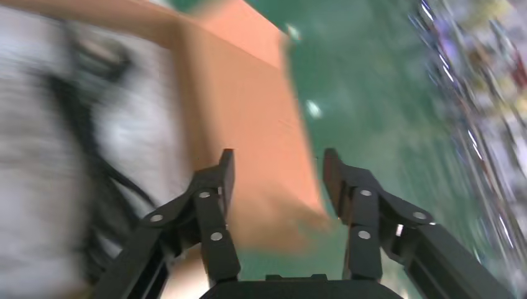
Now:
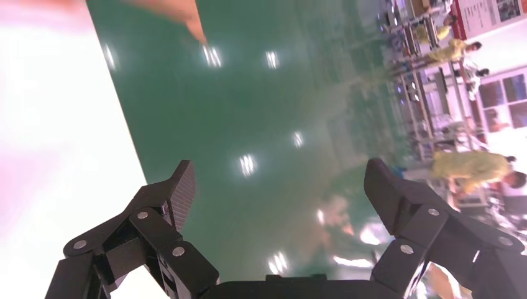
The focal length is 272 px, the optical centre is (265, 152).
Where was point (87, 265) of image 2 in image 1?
on the gripper
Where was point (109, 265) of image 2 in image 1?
on the gripper
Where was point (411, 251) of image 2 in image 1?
on the gripper
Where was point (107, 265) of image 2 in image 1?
on the gripper
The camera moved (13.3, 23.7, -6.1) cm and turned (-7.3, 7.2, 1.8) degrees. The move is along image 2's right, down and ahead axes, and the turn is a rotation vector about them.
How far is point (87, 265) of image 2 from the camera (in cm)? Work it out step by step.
In image 1: it moves with the camera, so can't triangulate
Depth ≈ 7.9 cm
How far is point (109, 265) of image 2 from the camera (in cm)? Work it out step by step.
In image 1: it moves with the camera, so can't triangulate
Depth ≈ 9.1 cm
